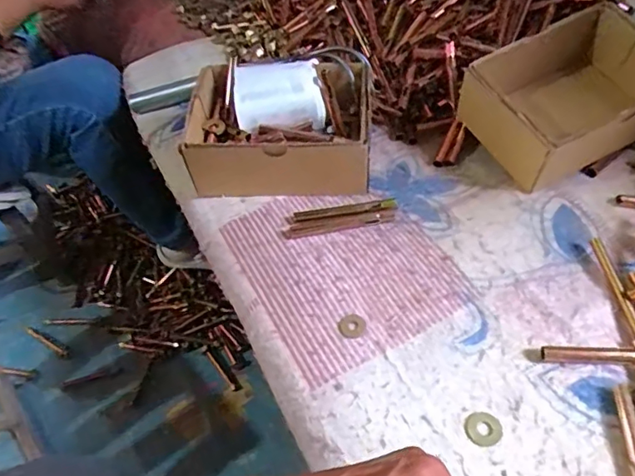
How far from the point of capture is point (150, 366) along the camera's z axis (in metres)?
0.986

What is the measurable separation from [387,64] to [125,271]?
2.404ft

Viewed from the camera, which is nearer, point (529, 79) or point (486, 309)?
point (486, 309)

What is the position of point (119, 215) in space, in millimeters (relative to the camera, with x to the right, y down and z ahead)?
(-418, -48, 1097)

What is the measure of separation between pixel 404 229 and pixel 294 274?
4.69 inches

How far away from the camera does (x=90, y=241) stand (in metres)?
1.140

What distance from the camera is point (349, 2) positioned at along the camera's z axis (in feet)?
2.245

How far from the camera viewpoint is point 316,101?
0.530 m

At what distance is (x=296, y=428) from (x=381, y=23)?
505mm

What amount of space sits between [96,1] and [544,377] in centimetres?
85.3

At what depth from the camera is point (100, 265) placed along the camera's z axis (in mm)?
1105

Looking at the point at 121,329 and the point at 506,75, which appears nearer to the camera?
the point at 506,75

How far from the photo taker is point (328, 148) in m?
0.491

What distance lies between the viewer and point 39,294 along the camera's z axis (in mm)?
1099

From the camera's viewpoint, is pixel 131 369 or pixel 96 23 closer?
pixel 96 23

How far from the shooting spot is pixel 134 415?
93.1 centimetres

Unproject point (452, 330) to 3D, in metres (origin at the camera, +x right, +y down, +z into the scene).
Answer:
(0.113, 0.078, 0.436)

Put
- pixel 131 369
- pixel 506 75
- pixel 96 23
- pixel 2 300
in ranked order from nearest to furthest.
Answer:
pixel 506 75 → pixel 96 23 → pixel 131 369 → pixel 2 300

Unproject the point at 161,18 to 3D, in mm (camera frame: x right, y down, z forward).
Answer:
(-239, -337, 799)

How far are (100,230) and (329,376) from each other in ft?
2.877

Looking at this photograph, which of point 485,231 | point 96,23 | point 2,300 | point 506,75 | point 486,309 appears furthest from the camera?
point 2,300

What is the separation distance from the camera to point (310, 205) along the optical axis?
535mm

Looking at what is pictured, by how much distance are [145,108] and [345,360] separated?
0.434 m
